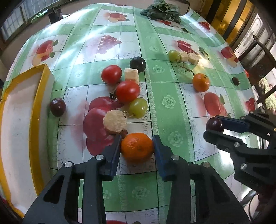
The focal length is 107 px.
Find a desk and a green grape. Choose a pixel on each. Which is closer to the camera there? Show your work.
Desk: pixel (165, 101), depth ≈ 16.1 cm
Green grape: pixel (138, 107), depth ≈ 13.3 cm
Depths: 13.3 < 16.1
Answer: green grape
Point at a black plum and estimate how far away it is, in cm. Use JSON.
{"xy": [137, 64], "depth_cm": 16.2}
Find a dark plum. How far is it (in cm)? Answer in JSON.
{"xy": [57, 107], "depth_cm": 12.3}
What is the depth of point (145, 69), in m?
0.182
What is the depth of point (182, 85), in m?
0.177
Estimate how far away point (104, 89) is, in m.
0.161
